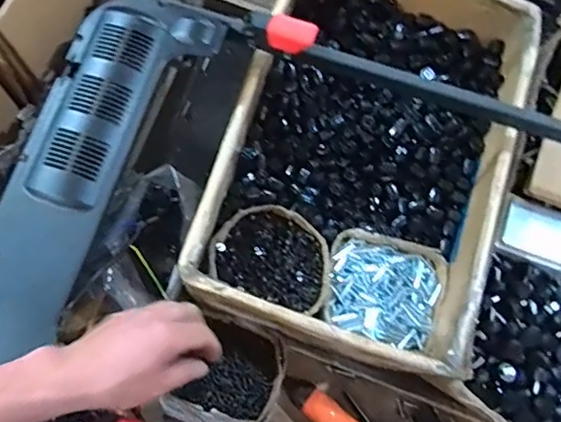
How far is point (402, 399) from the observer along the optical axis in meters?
0.811

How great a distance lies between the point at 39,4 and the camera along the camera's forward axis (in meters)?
0.624

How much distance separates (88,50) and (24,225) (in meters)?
0.221

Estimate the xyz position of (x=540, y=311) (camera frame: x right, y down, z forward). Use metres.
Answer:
(0.362, 0.140, 0.781)

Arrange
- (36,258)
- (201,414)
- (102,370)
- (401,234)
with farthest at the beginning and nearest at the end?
(401,234) > (201,414) > (36,258) > (102,370)

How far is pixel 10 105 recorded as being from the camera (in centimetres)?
67.4

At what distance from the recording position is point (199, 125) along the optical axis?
3.147 feet

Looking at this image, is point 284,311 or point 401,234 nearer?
point 284,311

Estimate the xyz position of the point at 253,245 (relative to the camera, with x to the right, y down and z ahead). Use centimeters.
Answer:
(-3.9, 4.8, 75.7)

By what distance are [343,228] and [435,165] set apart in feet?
0.535

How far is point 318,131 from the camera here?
81.5 cm

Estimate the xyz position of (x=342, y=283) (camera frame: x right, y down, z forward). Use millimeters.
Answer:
(84, 101, 752)

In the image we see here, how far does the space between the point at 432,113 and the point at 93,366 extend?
594 mm

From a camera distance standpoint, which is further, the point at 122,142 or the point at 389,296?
the point at 389,296

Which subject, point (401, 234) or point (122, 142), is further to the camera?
point (401, 234)

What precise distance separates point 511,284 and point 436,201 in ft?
0.510

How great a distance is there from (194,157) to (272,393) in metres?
0.444

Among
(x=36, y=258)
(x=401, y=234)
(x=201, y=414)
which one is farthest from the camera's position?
(x=401, y=234)

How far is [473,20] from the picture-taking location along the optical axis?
834mm

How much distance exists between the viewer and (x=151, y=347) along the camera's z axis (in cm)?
48.2

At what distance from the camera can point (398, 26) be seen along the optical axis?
2.711ft

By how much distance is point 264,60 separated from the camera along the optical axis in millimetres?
694

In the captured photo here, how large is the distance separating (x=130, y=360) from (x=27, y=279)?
0.180m
